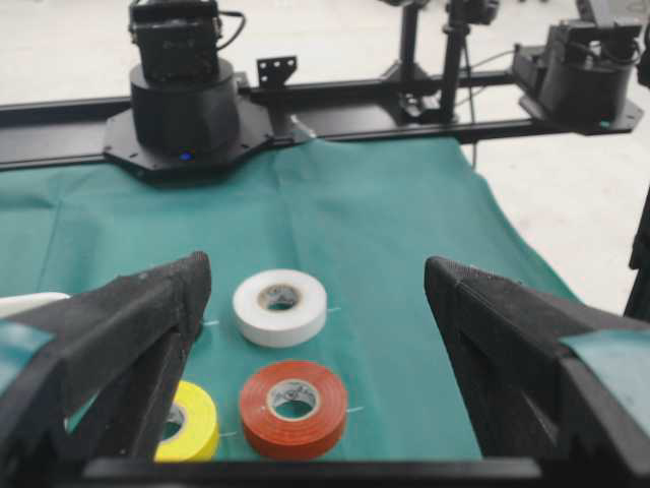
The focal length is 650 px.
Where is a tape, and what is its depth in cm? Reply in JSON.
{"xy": [280, 437], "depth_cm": 42.4}
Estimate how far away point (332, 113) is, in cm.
90.1
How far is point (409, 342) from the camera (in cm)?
53.0
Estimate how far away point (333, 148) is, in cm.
79.1
